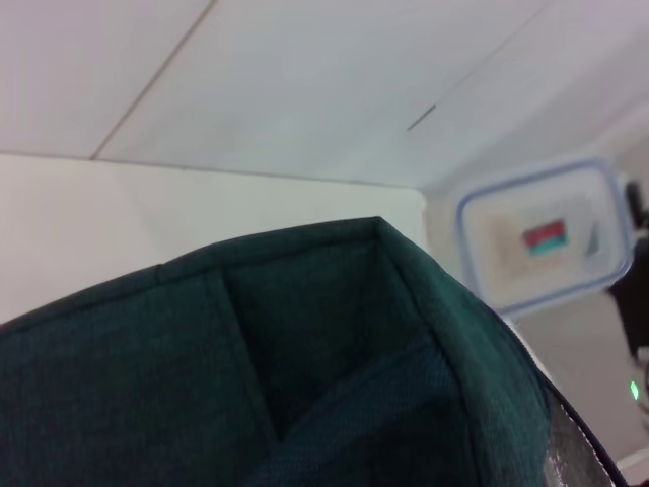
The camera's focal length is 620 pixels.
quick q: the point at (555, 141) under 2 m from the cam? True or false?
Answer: True
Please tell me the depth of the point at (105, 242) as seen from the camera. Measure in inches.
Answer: 16.7 in
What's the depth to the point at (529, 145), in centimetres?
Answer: 98.3 cm
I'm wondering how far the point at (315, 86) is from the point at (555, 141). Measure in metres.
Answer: 0.637 m
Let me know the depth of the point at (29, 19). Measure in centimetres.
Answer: 33.5 cm
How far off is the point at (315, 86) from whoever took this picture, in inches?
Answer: 21.0 in
